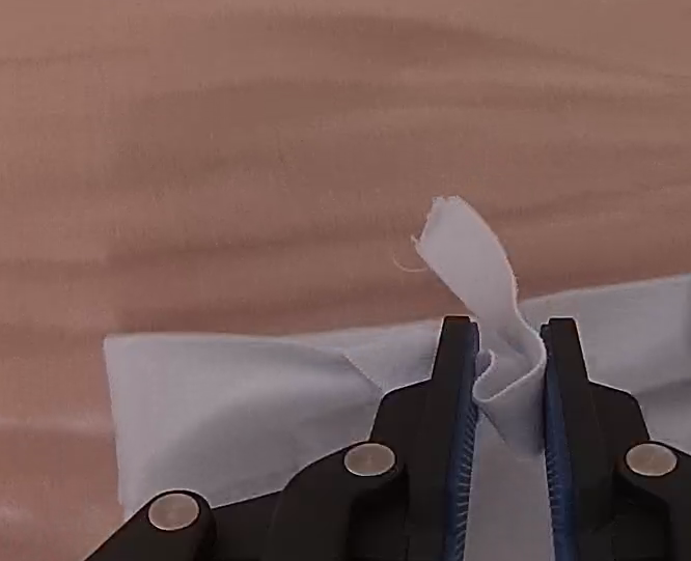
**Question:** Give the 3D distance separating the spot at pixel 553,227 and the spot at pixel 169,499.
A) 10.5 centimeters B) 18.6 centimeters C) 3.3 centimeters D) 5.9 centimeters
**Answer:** A) 10.5 centimeters

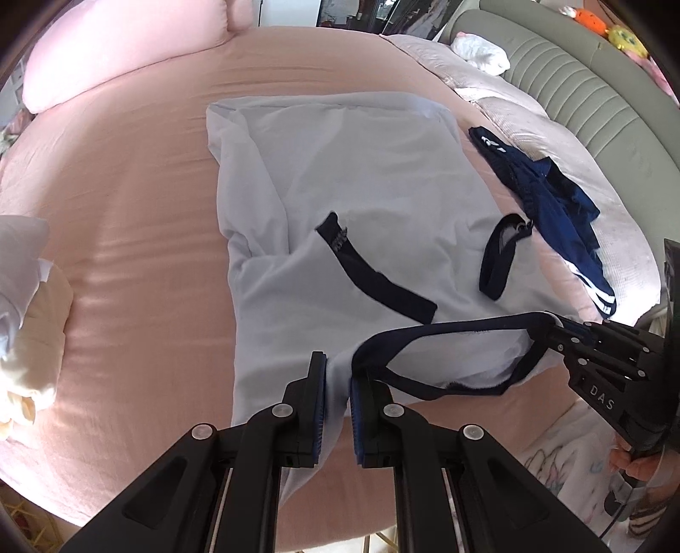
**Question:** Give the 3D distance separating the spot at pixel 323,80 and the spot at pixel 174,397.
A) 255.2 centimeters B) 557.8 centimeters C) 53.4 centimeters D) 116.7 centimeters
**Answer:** C) 53.4 centimeters

